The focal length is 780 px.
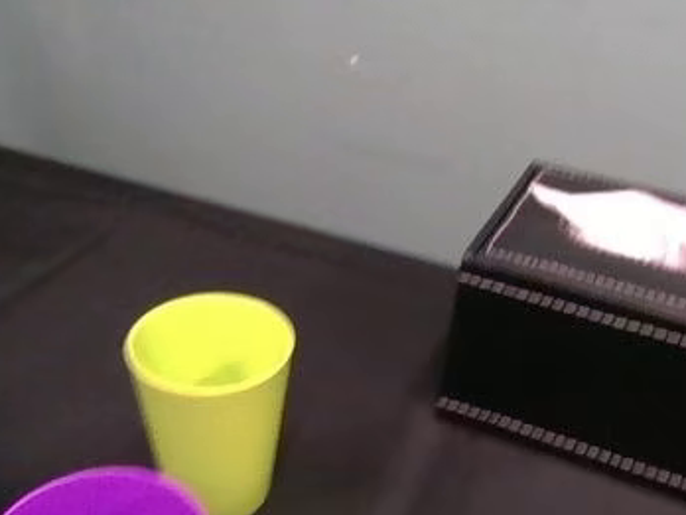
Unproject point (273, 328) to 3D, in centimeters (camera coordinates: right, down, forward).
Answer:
(-2.8, 2.9, 31.8)

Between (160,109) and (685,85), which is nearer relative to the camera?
(685,85)

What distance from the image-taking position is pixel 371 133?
2.620 ft

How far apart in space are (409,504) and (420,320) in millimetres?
145

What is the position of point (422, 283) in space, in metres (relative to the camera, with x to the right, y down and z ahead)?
(0.052, 0.017, 0.500)

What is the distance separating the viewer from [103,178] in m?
0.61

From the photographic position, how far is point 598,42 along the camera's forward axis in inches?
26.17

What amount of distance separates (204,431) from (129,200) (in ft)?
1.07

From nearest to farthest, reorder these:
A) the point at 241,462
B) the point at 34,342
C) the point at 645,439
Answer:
the point at 241,462, the point at 645,439, the point at 34,342

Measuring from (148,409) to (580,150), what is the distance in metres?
0.53

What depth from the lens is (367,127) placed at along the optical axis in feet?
2.62

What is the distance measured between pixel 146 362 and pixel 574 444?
20.1cm

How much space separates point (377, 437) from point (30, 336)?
0.20 metres

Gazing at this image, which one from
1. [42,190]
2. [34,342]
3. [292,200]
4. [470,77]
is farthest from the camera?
[292,200]

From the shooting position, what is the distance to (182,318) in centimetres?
32.4

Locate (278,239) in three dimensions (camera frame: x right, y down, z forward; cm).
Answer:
(-4.4, -1.2, 53.8)

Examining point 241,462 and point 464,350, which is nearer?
point 241,462

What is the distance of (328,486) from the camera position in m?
0.35

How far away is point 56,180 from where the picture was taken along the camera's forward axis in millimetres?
598

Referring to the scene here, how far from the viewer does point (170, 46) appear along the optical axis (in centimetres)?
86.1

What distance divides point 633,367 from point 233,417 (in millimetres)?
172

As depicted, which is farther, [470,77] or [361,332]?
[470,77]

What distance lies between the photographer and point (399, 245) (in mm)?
841
